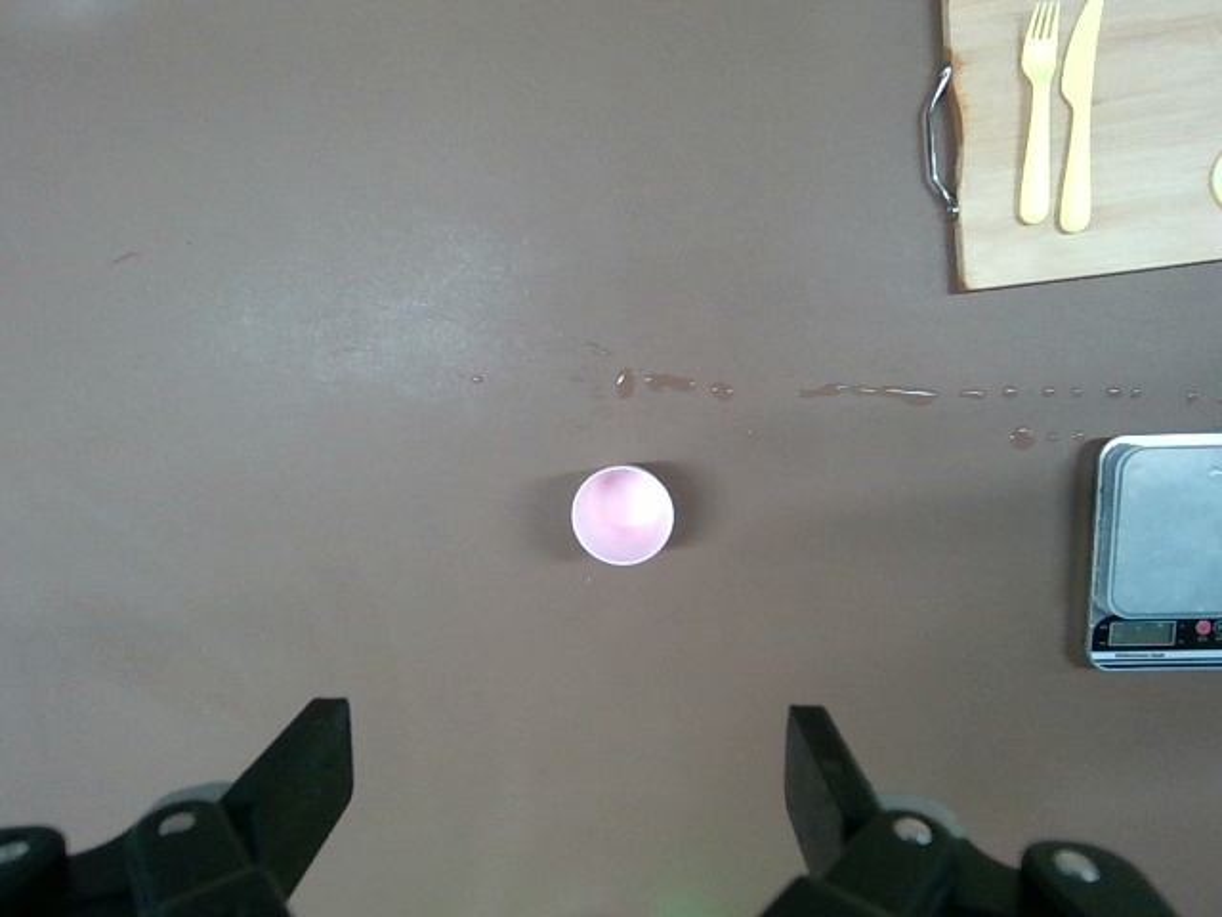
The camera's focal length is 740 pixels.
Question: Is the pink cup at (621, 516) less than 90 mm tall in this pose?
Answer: Yes.

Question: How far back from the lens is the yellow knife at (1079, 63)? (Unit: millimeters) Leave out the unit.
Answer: 571

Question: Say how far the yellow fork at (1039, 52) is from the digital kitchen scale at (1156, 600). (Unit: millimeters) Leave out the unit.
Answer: 448

